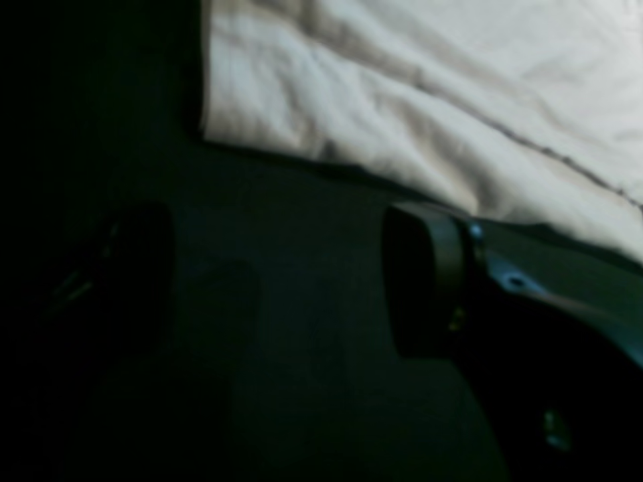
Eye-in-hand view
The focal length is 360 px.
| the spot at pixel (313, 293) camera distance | 176 mm |
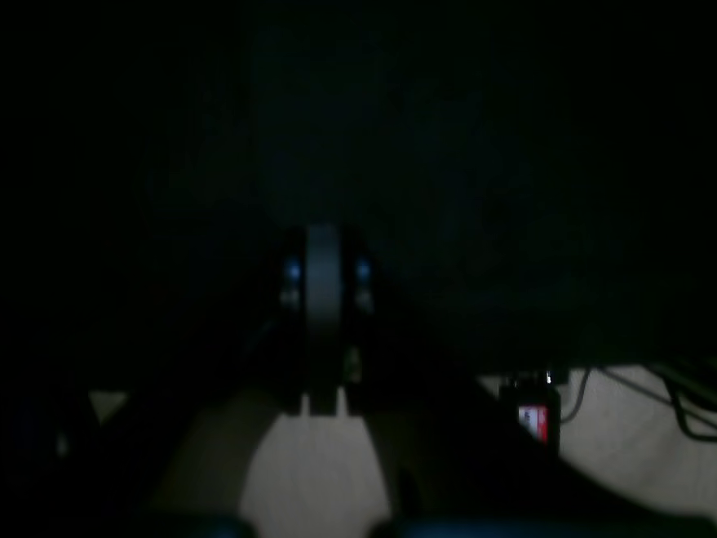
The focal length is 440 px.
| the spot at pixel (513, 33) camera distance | 121 mm |
